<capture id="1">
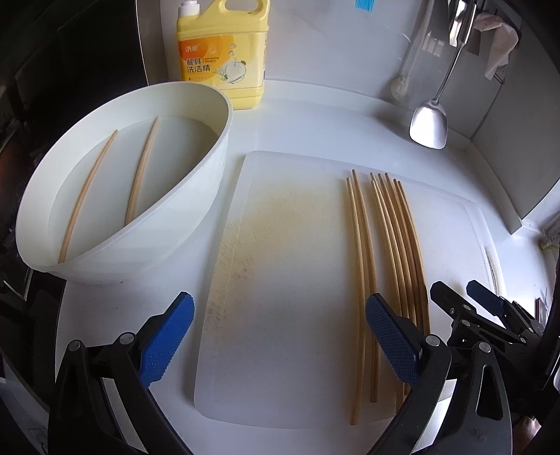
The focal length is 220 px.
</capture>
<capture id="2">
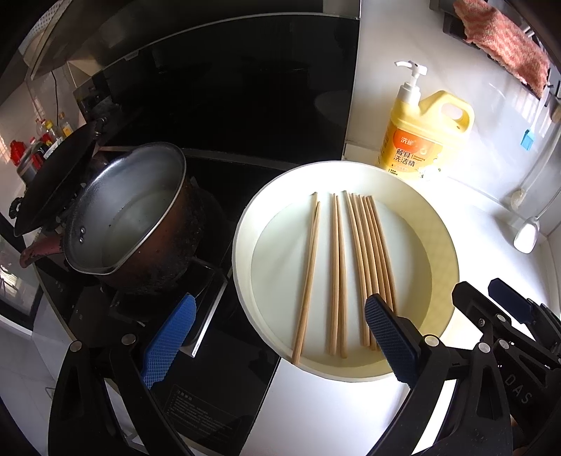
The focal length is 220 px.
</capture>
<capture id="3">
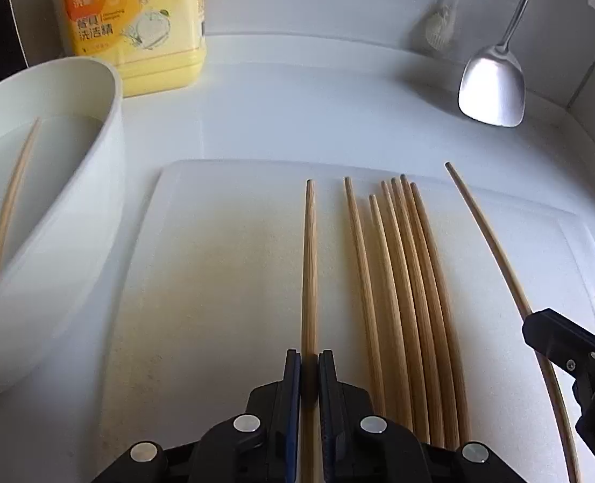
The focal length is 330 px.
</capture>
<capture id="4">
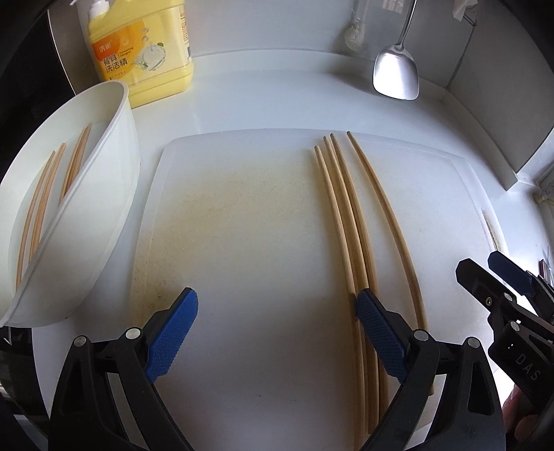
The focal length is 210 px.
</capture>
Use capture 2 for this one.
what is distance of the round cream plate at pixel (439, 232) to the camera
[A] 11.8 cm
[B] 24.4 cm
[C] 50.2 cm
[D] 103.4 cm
[B] 24.4 cm
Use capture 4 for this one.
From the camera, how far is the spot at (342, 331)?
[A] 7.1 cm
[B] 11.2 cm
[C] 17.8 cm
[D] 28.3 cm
[B] 11.2 cm
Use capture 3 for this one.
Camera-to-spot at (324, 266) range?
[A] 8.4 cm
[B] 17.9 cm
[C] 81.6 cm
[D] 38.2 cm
[B] 17.9 cm
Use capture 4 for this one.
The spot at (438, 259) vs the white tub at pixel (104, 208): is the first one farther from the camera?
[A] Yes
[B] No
[A] Yes
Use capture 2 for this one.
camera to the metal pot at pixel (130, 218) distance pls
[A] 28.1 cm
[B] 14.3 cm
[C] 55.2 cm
[A] 28.1 cm
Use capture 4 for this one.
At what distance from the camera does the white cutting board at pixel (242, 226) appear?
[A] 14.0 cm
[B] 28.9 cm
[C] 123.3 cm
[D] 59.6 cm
[A] 14.0 cm
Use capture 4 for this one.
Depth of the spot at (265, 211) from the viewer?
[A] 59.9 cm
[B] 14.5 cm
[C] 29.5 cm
[B] 14.5 cm
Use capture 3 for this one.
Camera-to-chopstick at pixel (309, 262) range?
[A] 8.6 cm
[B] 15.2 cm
[B] 15.2 cm
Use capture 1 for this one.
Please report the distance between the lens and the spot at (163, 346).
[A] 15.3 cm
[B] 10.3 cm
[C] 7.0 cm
[C] 7.0 cm
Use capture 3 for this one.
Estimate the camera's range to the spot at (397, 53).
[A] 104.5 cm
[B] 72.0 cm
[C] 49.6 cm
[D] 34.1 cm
[D] 34.1 cm
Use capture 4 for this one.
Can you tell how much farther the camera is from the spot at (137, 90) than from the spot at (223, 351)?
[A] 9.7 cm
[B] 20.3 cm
[A] 9.7 cm
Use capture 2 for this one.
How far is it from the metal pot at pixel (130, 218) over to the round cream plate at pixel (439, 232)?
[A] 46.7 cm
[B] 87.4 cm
[A] 46.7 cm
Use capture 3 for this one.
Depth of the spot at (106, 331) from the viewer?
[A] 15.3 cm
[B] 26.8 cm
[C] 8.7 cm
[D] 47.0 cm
[A] 15.3 cm
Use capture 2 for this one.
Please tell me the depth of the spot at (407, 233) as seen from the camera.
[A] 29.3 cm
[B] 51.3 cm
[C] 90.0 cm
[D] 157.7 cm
[A] 29.3 cm
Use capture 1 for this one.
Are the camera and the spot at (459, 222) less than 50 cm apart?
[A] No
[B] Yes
[B] Yes
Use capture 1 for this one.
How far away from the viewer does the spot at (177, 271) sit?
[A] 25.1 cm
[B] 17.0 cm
[B] 17.0 cm
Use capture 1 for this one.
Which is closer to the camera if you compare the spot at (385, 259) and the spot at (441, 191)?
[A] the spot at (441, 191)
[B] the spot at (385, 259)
[B] the spot at (385, 259)
